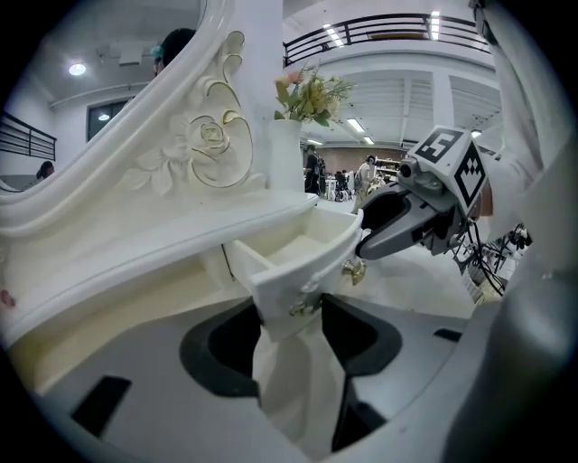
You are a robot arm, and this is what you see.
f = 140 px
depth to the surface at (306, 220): 17.1 centimetres
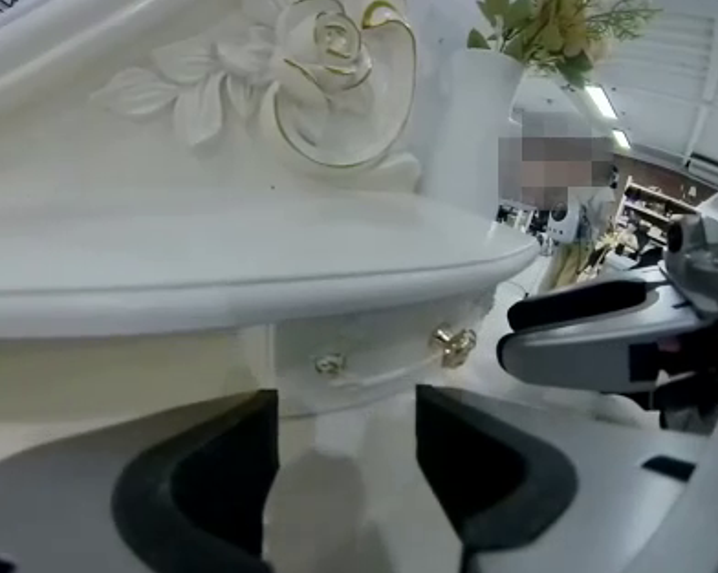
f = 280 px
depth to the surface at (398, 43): 16.1 centimetres
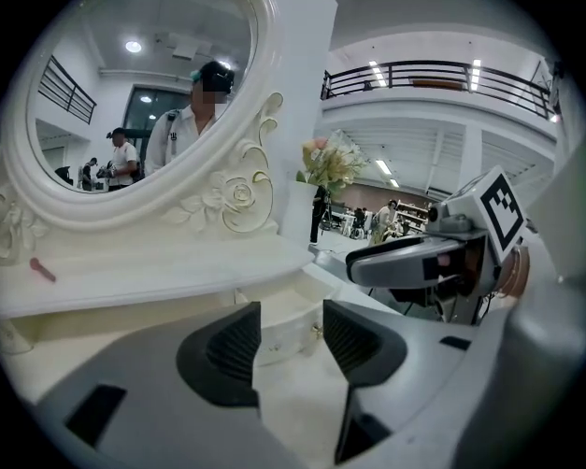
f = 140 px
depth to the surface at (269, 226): 33.9 centimetres
